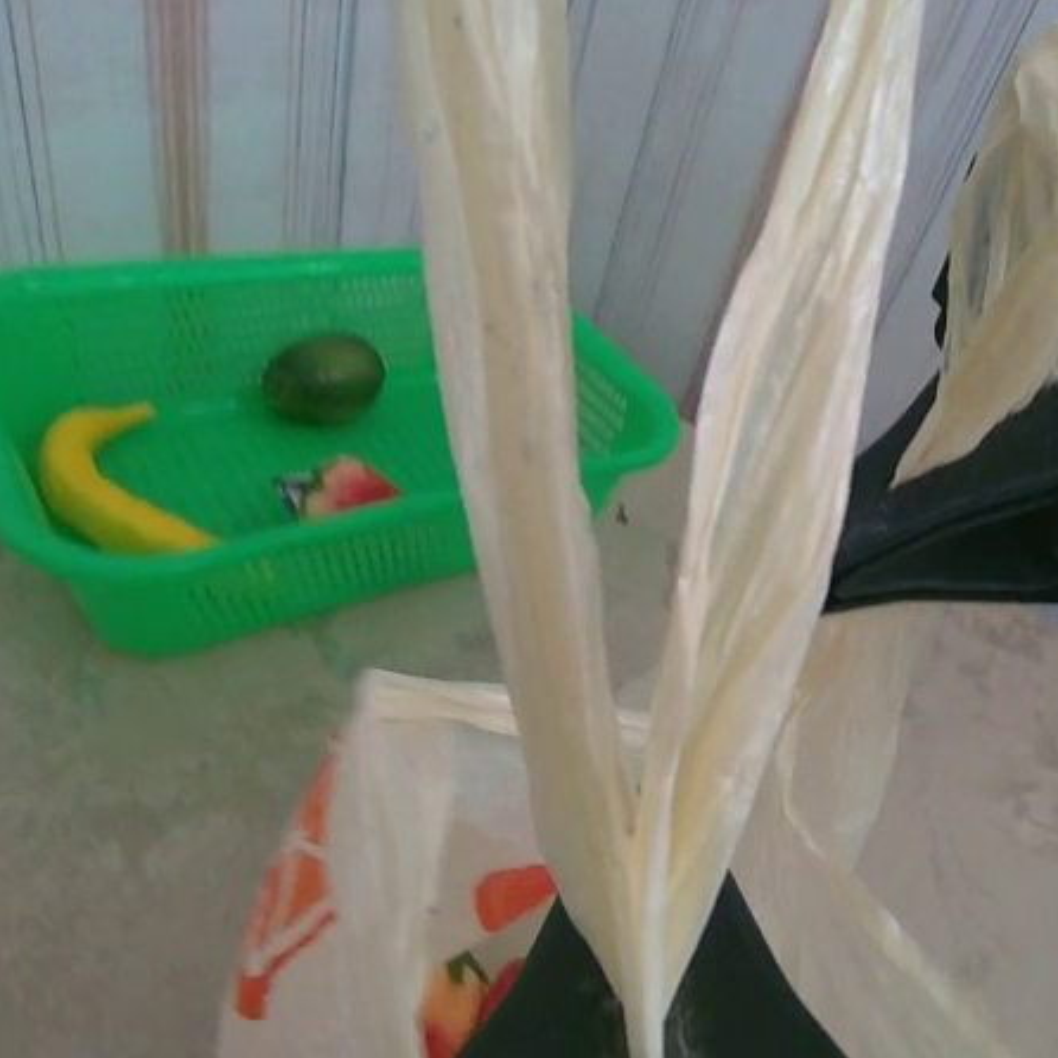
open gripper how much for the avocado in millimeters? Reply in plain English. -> The avocado: about 78 millimeters.
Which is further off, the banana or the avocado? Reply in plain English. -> The avocado.
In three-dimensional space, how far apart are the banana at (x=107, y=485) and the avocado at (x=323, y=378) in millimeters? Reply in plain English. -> 152 millimeters
